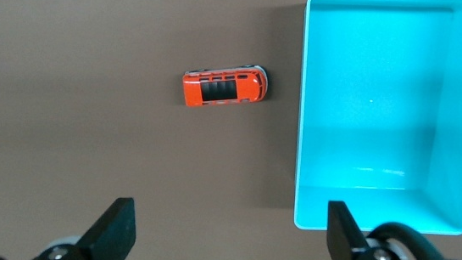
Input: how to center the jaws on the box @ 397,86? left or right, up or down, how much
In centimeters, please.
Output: right: 23.4; up: 2.1
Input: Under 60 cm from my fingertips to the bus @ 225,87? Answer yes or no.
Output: yes
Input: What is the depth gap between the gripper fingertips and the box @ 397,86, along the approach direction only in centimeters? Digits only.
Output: 34.5
